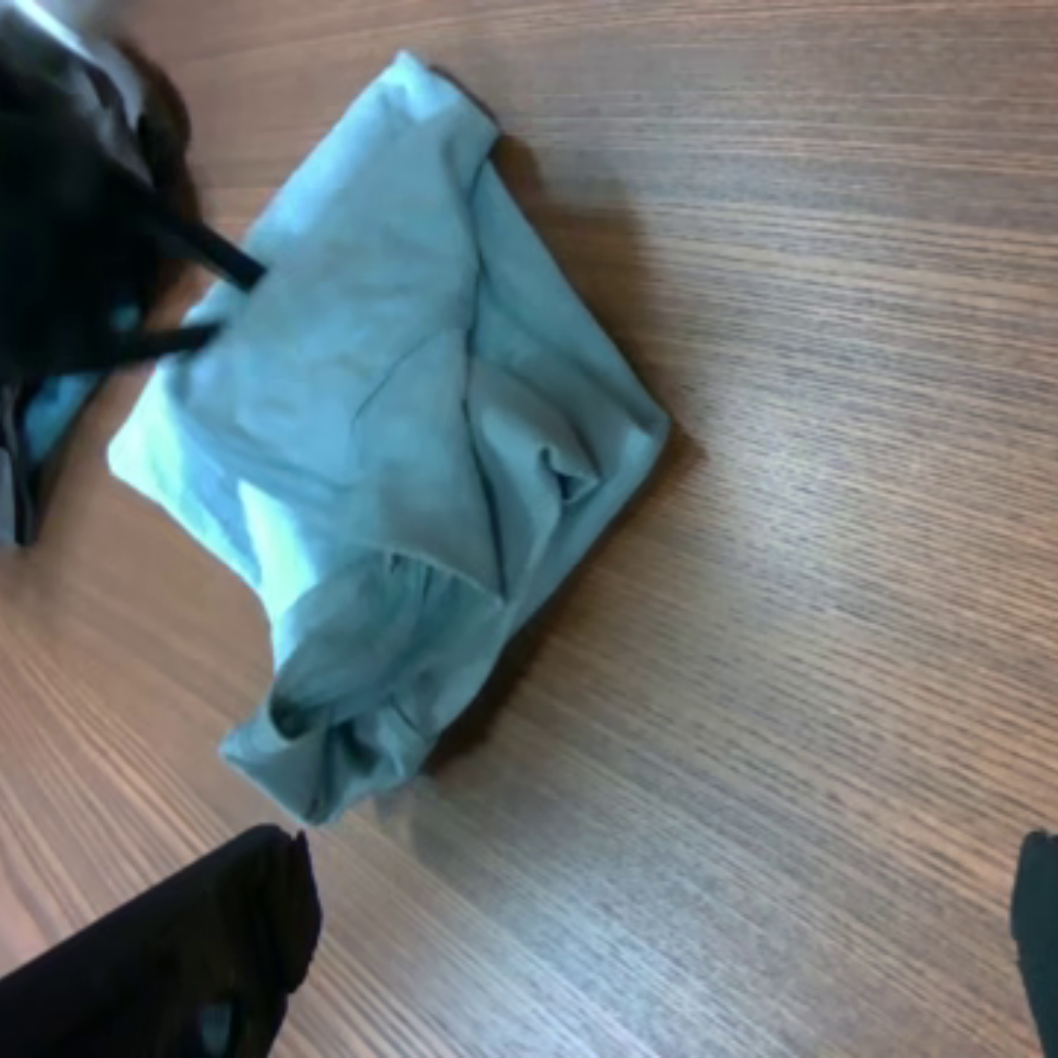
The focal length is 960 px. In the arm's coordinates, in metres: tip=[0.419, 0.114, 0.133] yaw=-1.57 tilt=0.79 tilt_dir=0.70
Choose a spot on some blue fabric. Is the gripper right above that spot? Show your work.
Blue fabric: pixel (395, 445)
Spot straight below the gripper: (1014, 761)
Error right in the picture ~ -0.169 m
Error up in the picture ~ 0.087 m
Picture right, in the arm's axes = (cos(yaw), sin(yaw)) = (cos(-1.57), sin(-1.57)) = (0.001, -1.000)
Picture up, in the arm's axes = (-sin(yaw), cos(yaw)) = (1.000, 0.001)
Move = error right * picture right + error up * picture up = -0.169 * (0.001, -1.000) + 0.087 * (1.000, 0.001) = (0.087, 0.169) m
Target = tip + move = (0.419, 0.114) + (0.087, 0.169) = (0.506, 0.283) m
Distance to move = sqrt(0.087**2 + 0.169**2) = 0.190 m
Lined up (within 0.02 m)? 0.190 >= 0.02, so no
